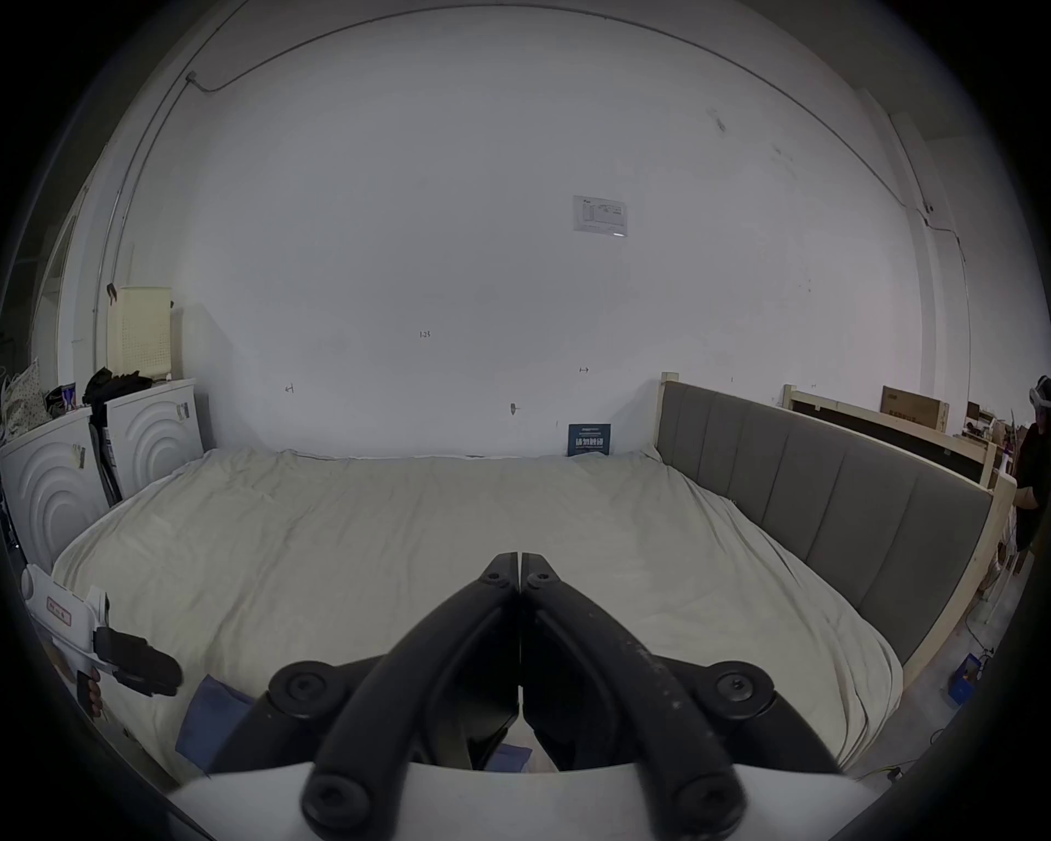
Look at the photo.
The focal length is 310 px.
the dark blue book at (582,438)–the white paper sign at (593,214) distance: 36 inches.
